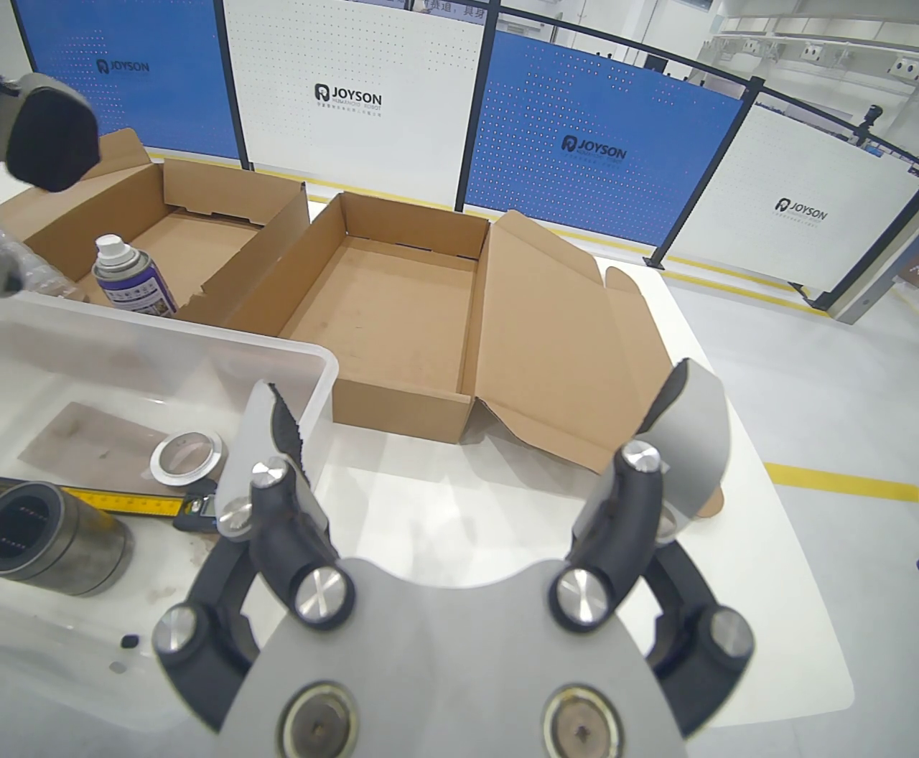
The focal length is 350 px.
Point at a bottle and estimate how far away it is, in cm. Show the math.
Location: (129, 277)
Endpoints: (106, 294), (154, 265)
Size in pixels = √((154 - 106)² + (294 - 265)²) = 56 px
Physical size ≈ 4.4 cm
Distance from the camera = focal length × physical size / size in pixels = 350 × 4.4 / 56 = 27.5 cm
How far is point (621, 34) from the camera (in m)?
2.167
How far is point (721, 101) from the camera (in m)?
1.752
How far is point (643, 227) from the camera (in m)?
2.343
